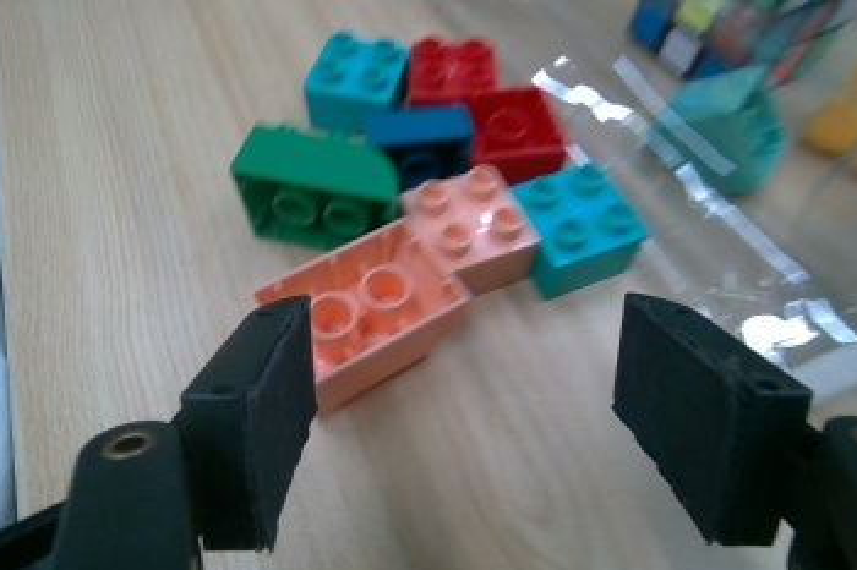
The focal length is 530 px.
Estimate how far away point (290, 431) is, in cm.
8.3
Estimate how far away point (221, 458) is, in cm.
6.8
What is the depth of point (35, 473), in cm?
13.5
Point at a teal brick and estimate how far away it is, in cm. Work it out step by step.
Location: (591, 231)
Edge pixels: (564, 173), (597, 280)
Size in the image = √((597 - 564)² + (280 - 173)²) = 112 px
Actual size ≈ 3.5 cm
Distance from the camera = focal length · actual size / size in the image = 530 · 3.5 / 112 = 16.6 cm
